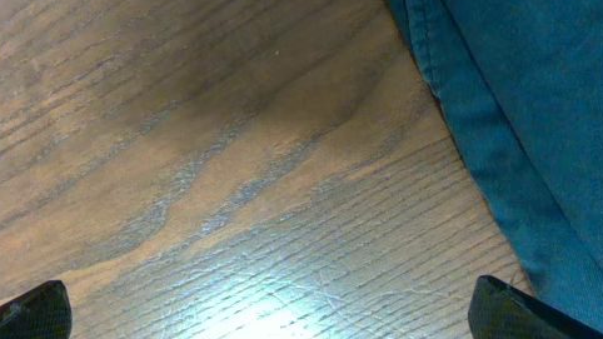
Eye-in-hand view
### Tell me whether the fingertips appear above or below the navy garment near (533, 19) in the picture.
below

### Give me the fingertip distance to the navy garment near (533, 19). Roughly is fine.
0.15 metres

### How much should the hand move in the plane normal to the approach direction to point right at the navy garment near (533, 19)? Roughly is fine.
0.10 metres right, 0.06 metres up

